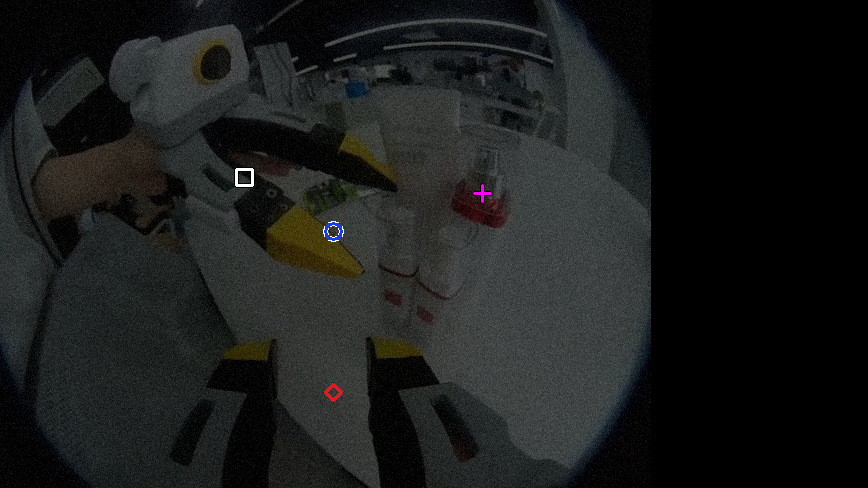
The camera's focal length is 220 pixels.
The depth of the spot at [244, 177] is 10.0 cm.
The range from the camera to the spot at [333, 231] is 32.5 cm.
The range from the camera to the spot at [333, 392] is 15.5 cm.
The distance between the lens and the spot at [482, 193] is 9.2 cm.
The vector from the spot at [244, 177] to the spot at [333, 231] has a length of 23.2 cm.
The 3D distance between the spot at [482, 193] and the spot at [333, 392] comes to 18.6 cm.
